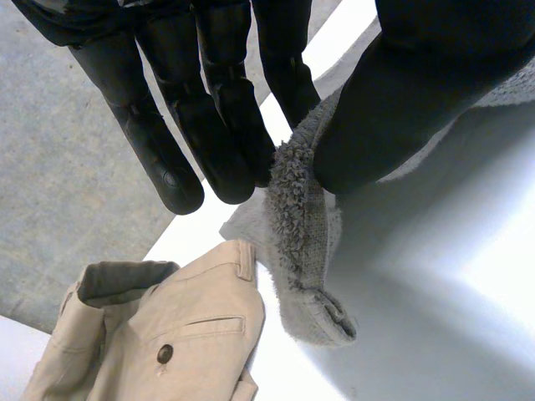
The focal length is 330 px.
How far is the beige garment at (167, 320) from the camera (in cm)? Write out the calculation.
Actual size ≈ 17.0 cm
Endpoints: (58, 320), (262, 320)
Apparent size = 262 - 58 = 204 px
Depth = focal length × actual size / apparent size = 330 × 17.0 / 204 = 27.5 cm
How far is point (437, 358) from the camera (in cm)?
18.0
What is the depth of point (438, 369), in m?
0.177
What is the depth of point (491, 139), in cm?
24.0
